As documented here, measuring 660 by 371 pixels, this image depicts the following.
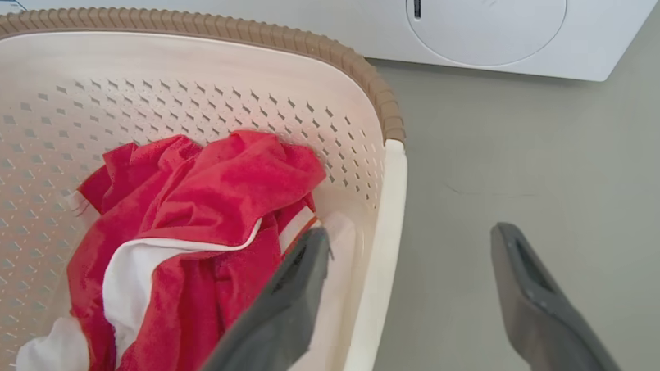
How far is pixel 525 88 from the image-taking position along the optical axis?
333 millimetres

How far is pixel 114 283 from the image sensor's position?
23.1cm

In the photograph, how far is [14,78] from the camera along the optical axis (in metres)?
0.26

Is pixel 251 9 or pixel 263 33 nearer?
pixel 263 33

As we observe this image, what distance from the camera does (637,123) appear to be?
1.003ft

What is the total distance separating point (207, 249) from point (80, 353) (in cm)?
8.1

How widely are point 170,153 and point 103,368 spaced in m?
0.13

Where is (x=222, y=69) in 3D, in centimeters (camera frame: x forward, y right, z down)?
(23.9, -6.0, -6.6)

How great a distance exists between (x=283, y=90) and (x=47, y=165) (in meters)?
0.18

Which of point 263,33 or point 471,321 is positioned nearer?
point 263,33

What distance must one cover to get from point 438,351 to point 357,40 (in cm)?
23.5

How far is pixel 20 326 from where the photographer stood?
30.1 centimetres

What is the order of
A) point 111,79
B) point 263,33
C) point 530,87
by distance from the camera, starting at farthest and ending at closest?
1. point 530,87
2. point 111,79
3. point 263,33

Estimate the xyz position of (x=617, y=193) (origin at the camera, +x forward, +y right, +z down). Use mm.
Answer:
(292, 232, 8)

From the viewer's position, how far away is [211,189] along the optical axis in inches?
9.43

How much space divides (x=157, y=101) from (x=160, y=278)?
0.12 meters

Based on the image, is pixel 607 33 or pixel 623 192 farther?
pixel 623 192

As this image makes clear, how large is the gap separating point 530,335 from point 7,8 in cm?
50.0

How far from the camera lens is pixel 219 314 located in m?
0.24

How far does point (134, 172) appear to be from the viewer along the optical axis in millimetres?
311

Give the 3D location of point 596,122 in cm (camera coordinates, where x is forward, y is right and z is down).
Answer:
(31.3, 22.9, -5.4)

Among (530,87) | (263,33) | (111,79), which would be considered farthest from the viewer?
(530,87)

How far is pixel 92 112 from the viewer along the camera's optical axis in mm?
293
